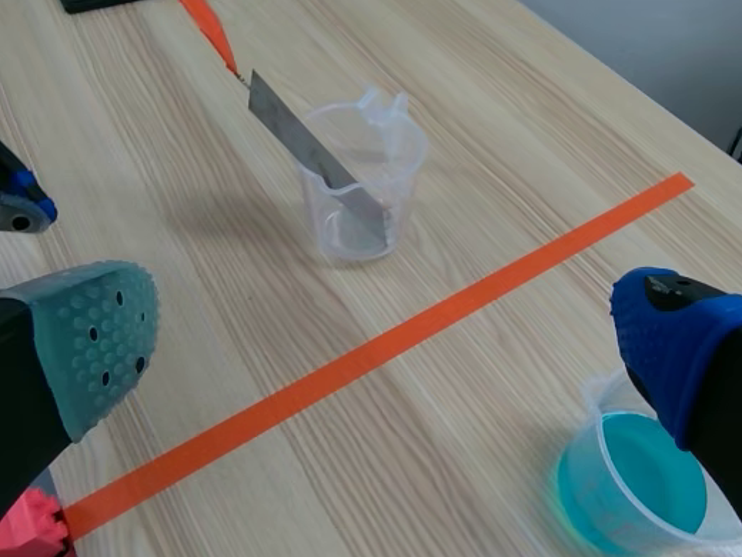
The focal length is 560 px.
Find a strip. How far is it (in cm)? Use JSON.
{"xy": [246, 426], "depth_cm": 34.5}
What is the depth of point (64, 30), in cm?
56.4
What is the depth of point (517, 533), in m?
0.32
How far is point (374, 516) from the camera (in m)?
0.32
